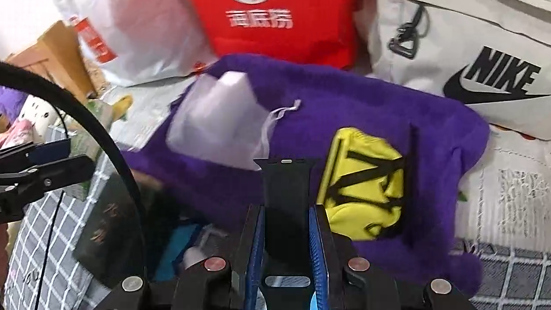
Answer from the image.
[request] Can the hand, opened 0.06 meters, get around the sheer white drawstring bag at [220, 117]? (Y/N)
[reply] N
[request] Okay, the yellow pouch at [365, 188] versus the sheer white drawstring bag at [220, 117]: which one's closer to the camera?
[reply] yellow pouch
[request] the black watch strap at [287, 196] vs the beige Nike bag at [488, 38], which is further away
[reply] beige Nike bag
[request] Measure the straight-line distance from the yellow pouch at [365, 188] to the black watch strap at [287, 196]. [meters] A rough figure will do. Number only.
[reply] 0.13
